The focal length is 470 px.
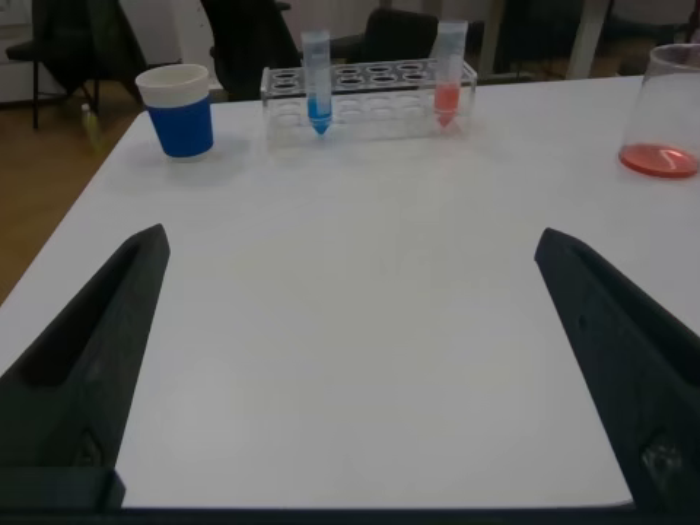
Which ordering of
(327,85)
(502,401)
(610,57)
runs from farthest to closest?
(610,57) > (327,85) > (502,401)

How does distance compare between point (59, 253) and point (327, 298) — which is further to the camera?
point (59, 253)

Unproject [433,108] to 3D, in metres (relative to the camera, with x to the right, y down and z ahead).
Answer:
(0.096, -0.179, 0.554)

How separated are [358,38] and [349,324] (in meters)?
0.971

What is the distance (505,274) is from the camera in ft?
1.220

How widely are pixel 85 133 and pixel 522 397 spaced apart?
8.778ft

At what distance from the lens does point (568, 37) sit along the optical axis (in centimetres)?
309.1

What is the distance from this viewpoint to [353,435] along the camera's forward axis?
267 mm

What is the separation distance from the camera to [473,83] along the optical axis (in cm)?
53.4

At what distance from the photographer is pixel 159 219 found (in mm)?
438

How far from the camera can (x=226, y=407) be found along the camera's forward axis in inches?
11.07

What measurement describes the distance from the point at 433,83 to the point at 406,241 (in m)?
0.229

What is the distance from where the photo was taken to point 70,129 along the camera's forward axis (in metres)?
2.427

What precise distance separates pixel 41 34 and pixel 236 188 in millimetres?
2665

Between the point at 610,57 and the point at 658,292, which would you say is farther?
the point at 610,57

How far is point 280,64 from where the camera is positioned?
44.60 inches

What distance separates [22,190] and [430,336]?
220.6 cm

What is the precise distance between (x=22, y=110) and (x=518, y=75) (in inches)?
117.05

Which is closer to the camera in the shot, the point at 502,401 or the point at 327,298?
the point at 502,401

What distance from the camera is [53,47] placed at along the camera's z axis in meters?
2.200

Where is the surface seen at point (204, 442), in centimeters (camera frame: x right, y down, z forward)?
(-8.3, 10.3, 26.3)

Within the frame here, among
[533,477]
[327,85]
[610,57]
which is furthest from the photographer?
[610,57]

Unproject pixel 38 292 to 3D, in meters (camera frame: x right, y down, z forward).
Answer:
(-0.251, 0.024, 0.361)
